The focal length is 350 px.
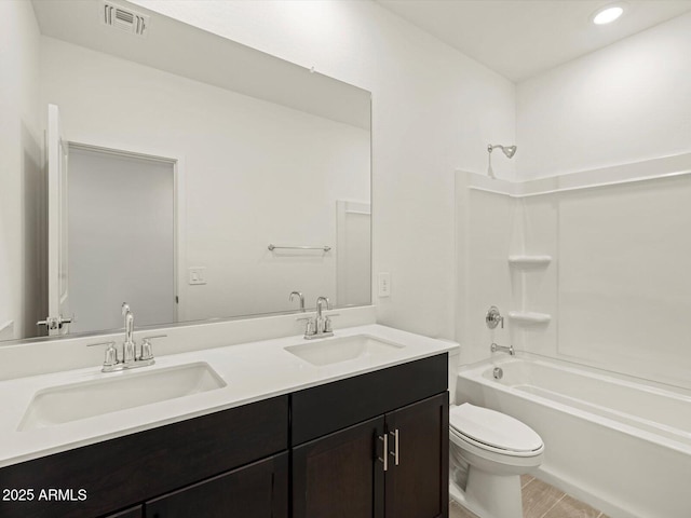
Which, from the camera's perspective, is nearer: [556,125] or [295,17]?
[295,17]

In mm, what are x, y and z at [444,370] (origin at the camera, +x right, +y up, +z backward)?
(415, -469, -1487)

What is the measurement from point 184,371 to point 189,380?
4cm

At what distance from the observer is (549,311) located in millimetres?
2619

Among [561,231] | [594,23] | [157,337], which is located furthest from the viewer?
[561,231]

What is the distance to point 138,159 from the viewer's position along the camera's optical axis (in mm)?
1303

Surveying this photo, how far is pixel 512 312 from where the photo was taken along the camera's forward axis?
272 cm

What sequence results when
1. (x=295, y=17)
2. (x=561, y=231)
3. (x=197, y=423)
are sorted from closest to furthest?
(x=197, y=423) → (x=295, y=17) → (x=561, y=231)

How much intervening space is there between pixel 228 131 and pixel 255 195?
0.95 ft

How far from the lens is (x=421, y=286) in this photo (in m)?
2.15

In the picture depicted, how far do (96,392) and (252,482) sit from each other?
0.54 metres

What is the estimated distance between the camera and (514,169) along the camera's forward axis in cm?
283

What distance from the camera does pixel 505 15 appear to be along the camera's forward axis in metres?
2.03

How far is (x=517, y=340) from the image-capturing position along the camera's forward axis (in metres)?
2.76

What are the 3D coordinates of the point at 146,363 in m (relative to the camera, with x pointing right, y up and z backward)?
(-0.66, -0.35, -1.18)

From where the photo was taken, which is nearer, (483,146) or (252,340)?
(252,340)

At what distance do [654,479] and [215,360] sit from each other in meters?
2.00

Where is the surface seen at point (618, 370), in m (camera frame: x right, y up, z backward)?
(1.75, -0.72, -2.27)

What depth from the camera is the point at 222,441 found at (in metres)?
0.91

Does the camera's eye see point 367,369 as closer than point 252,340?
Yes

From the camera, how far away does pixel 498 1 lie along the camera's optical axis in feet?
6.31

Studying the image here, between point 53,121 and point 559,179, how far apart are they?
286cm

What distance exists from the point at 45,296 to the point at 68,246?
18 cm
